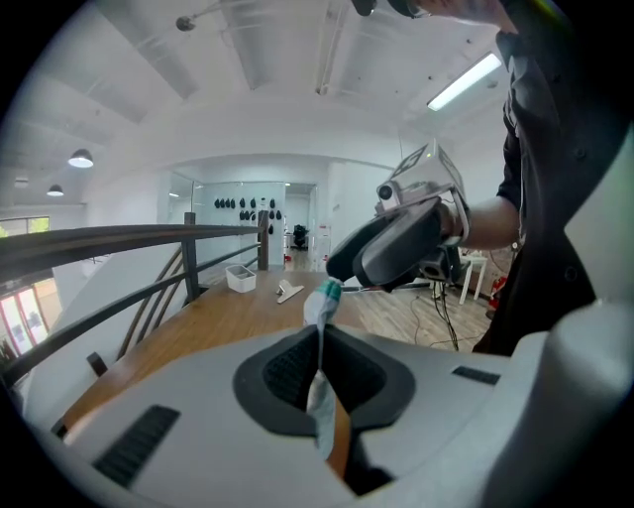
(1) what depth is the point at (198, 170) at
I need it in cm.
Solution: Roughly 302.6 cm
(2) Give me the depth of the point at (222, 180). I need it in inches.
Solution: Roughly 139.9 in
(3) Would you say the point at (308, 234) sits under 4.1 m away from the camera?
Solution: Nope
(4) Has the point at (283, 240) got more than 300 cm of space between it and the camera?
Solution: Yep
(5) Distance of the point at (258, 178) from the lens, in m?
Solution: Roughly 3.670 m
